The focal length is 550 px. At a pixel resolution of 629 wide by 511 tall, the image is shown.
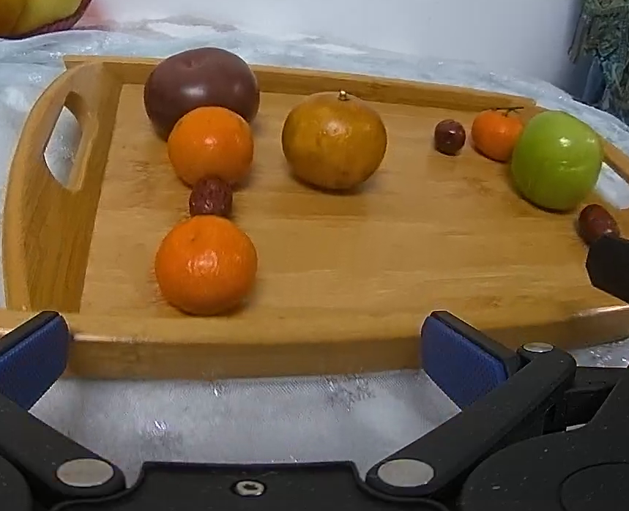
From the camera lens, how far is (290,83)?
1.262 ft

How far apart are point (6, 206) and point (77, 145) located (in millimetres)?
100

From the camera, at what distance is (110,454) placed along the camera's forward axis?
0.158 metres

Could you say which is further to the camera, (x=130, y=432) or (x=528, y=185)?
(x=528, y=185)

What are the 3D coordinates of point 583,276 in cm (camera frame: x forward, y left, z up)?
(27.1, -14.6, -1.5)

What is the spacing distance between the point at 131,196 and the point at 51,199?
0.168 feet

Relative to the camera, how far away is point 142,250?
0.734ft

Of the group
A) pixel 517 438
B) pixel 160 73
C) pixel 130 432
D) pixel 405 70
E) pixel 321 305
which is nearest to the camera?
pixel 517 438

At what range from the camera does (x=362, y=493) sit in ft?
0.207

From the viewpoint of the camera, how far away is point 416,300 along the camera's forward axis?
0.233 meters

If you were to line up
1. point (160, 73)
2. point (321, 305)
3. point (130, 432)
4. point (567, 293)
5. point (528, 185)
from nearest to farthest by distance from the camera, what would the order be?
point (130, 432), point (321, 305), point (567, 293), point (160, 73), point (528, 185)

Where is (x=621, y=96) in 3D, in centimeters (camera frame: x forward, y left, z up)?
(65.2, -43.4, 20.3)

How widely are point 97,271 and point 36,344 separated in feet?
0.321

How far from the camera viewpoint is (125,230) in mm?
232

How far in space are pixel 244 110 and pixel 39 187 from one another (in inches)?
5.16

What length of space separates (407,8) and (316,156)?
0.543 m

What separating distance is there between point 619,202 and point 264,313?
10.38 inches

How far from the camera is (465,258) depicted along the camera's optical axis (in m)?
0.266

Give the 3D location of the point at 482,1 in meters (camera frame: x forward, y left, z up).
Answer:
(0.719, -0.259, 0.363)

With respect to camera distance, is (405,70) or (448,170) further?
(405,70)

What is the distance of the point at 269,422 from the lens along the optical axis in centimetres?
18.0

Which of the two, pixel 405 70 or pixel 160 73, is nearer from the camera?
pixel 160 73

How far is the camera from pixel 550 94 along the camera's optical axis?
1.961 feet
